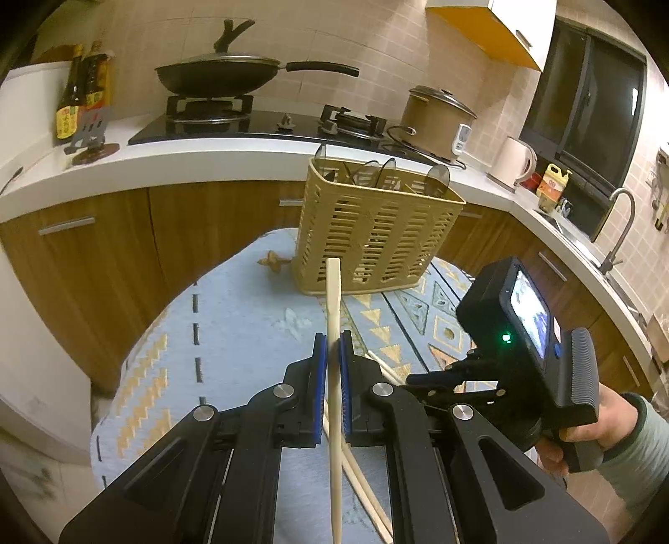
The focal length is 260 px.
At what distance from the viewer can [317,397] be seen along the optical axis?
8.0 centimetres

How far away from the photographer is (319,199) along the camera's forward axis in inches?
8.84

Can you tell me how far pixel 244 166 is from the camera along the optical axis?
34.9 cm

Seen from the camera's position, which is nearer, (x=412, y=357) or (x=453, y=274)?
(x=412, y=357)

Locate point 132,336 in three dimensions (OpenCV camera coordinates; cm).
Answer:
(-49.8, 14.6, 48.1)

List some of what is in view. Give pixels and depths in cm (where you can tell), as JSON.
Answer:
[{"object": "kettle", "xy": [512, 161], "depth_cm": 84.9}, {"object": "wok", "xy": [218, 75], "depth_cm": 36.6}, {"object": "brown cooker", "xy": [437, 117], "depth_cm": 70.9}, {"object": "kitchen counter", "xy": [167, 163], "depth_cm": 28.8}, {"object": "sink tap", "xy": [632, 212]}, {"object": "beige slotted utensil basket", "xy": [376, 234], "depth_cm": 27.1}]

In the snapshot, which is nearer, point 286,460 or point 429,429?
point 429,429

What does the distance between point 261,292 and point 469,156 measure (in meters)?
1.396

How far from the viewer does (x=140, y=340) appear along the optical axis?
22.0 cm

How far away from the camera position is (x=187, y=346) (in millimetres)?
222

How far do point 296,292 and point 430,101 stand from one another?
32.12 inches

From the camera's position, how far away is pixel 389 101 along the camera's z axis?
91.5 cm

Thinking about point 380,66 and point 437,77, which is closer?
point 380,66

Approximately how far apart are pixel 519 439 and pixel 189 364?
10.49 inches

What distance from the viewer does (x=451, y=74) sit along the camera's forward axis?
2.885 feet

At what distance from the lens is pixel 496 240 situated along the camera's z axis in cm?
84.8

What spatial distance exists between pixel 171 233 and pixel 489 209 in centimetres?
89.3

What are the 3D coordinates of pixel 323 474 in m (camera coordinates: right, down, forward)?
(-0.009, 0.163, 0.167)
